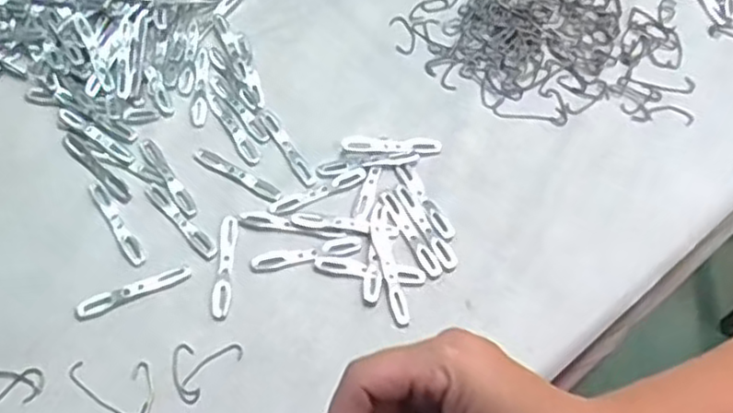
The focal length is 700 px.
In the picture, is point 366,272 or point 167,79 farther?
point 167,79

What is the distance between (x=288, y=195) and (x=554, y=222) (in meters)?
0.177

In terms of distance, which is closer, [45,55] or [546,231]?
[546,231]

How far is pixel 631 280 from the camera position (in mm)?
441

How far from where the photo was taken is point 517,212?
1.526 feet

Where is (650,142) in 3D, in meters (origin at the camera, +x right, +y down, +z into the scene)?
(0.205, -0.046, 0.503)

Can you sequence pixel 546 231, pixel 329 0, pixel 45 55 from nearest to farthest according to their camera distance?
pixel 546 231
pixel 45 55
pixel 329 0

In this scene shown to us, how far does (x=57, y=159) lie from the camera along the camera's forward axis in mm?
475

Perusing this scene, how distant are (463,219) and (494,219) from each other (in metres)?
0.020

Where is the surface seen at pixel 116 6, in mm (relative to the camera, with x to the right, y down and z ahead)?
(-190, -151, 530)

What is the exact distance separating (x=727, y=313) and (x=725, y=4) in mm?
948

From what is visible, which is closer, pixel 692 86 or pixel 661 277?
pixel 661 277

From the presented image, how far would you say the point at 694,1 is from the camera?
1.907 feet

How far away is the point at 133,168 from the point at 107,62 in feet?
0.308

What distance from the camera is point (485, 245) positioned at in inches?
17.68

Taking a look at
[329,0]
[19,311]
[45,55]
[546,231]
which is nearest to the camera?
[19,311]

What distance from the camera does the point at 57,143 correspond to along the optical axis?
1.581 feet

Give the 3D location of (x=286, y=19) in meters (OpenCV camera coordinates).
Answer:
(-0.063, -0.147, 0.551)

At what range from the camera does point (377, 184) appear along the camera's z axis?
47.0 centimetres

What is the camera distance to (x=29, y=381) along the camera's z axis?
1.296 ft

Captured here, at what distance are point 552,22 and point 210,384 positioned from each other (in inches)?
14.86

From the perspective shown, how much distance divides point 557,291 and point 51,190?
335 millimetres

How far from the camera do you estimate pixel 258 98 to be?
50.6 centimetres
